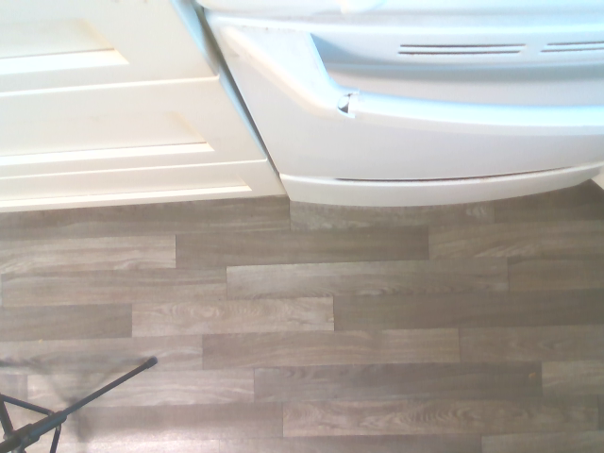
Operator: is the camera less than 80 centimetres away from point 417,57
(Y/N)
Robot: Y
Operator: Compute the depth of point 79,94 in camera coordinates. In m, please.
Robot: 0.474 metres from the camera.
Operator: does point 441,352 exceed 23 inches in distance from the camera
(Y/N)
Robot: Y
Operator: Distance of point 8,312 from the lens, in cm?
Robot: Maybe 118.2 centimetres.
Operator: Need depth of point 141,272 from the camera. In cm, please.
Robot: About 116.5 centimetres from the camera.
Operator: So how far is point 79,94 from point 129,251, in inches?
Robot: My estimate is 28.9 inches.
